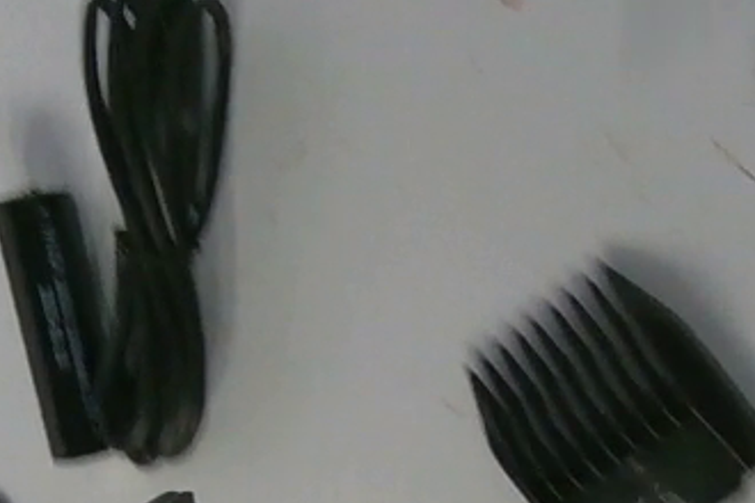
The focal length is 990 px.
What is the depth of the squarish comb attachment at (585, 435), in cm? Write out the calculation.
Real size ≈ 4.9 cm
Opposite edges: (518, 486), (705, 346)
Size in pixels = √((705 - 518)² + (486 - 346)²) = 234 px
Depth = focal length × real size / size in pixels = 990 × 4.9 / 234 = 20.7 cm
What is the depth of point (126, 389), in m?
0.24
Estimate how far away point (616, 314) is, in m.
0.20
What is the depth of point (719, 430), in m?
0.20
